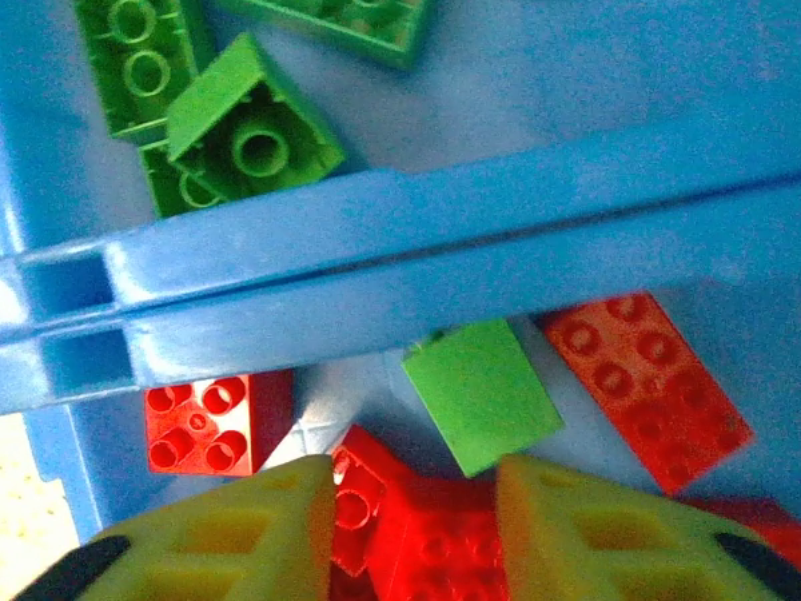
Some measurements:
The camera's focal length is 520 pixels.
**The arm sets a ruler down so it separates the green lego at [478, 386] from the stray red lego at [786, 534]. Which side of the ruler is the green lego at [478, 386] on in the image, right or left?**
left

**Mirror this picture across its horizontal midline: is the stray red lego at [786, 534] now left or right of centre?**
right

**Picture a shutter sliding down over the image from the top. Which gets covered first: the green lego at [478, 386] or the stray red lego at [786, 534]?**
the green lego

